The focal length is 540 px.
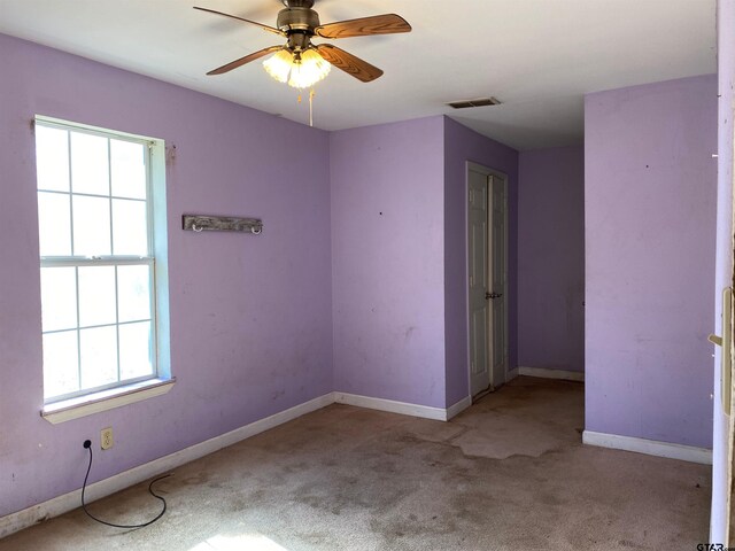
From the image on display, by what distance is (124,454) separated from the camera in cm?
324

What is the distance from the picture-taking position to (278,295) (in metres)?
4.38

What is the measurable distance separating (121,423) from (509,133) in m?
4.02

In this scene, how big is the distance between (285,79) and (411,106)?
1.86 m

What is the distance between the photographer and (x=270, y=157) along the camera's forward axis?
427 centimetres

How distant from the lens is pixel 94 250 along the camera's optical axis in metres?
3.18

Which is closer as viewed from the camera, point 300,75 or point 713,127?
point 300,75

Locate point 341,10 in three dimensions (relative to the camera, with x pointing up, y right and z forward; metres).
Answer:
(1.22, -0.12, 2.49)

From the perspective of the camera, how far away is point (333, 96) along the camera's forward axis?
380cm

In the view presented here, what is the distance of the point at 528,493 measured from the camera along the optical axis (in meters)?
3.10

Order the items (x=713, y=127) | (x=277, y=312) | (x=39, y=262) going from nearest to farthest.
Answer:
(x=39, y=262), (x=713, y=127), (x=277, y=312)

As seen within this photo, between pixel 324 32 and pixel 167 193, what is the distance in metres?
1.73

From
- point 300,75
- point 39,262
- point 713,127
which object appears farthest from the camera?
point 713,127

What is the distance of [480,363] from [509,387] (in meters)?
0.61

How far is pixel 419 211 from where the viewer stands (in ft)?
14.8

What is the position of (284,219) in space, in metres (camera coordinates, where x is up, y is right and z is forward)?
(0.46, -0.68, 4.42)

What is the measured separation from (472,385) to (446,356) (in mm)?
656

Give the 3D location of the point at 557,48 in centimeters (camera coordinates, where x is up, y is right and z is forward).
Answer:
(123, 103, 293)

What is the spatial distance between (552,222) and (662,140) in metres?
2.33

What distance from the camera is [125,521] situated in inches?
111

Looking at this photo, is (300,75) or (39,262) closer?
(300,75)

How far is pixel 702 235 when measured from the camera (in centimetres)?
342
